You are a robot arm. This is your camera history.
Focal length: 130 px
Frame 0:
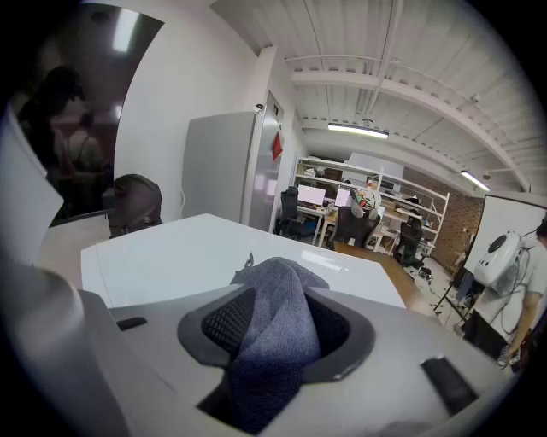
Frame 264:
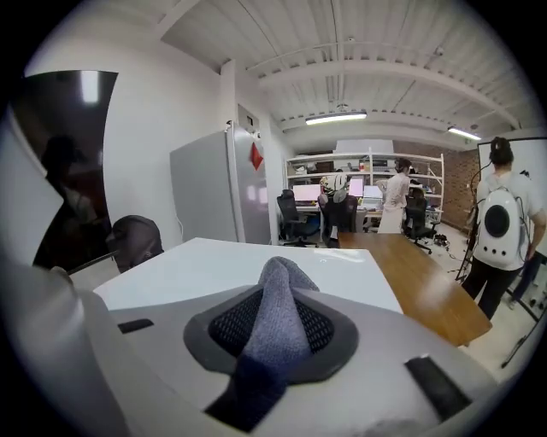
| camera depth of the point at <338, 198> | 1.21 m. |
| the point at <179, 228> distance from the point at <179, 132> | 0.78 m. |
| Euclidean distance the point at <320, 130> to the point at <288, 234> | 2.84 m. |
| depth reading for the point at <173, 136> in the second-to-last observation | 0.63 m. |
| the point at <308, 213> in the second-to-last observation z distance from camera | 2.81 m. |
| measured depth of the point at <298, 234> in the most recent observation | 2.12 m. |
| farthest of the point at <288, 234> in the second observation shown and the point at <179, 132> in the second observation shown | The point at <288, 234> in the second observation shown. |
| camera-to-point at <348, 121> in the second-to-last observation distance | 2.31 m. |
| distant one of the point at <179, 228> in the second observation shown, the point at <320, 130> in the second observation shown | The point at <320, 130> in the second observation shown. |
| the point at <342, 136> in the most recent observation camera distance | 2.78 m. |
